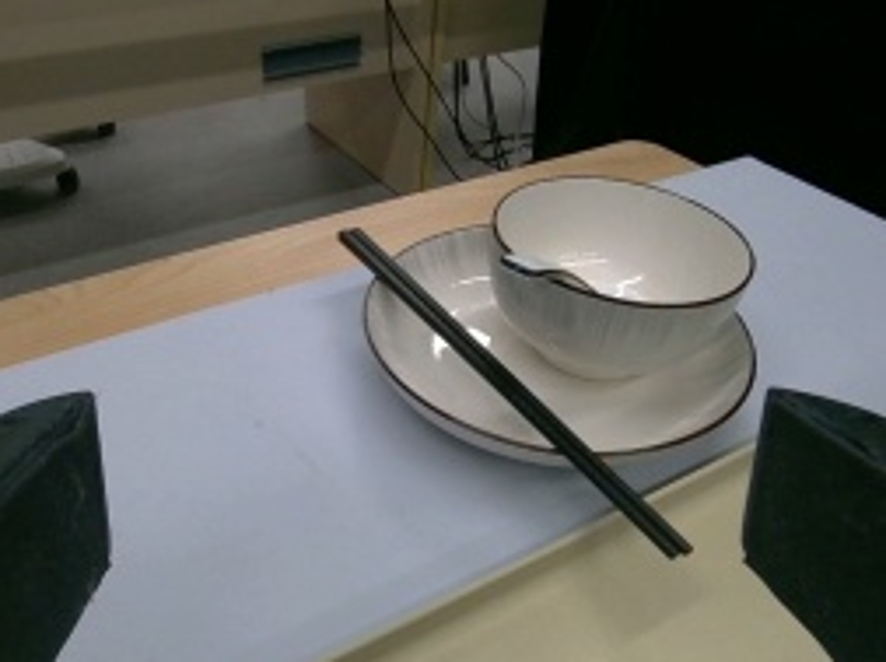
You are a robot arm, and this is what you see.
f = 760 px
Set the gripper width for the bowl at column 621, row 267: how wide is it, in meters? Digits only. 0.11
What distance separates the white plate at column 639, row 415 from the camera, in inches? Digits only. 13
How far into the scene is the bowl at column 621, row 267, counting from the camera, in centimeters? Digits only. 38
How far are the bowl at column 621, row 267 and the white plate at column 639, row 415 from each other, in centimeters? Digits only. 8
